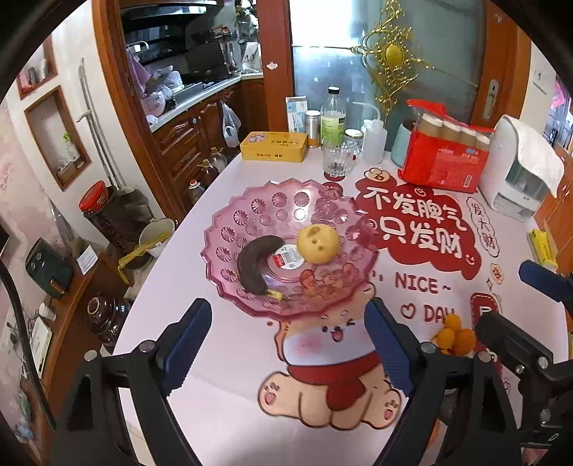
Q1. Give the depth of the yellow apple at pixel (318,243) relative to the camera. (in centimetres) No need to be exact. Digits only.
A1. 33

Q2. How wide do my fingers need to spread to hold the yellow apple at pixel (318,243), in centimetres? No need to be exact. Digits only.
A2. 7

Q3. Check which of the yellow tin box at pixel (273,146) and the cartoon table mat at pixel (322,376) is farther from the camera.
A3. yellow tin box

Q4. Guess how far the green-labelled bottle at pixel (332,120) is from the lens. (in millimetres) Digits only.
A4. 525

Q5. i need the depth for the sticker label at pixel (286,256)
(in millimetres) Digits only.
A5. 389

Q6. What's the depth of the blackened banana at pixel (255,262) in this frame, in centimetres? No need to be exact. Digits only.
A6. 34

